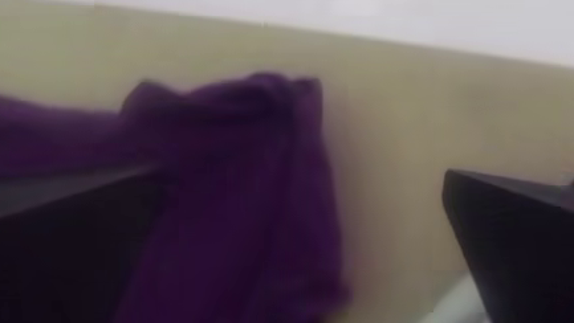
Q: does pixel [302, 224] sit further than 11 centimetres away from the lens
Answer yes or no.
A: Yes.
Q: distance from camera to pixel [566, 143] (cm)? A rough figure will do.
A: About 28 centimetres.
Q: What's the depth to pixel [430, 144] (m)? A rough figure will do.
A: About 0.29 metres.
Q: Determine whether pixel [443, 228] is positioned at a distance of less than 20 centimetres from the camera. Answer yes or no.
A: No.
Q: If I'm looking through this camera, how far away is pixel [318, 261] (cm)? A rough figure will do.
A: About 24 centimetres.
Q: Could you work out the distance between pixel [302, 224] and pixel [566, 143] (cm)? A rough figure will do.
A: About 19 centimetres.
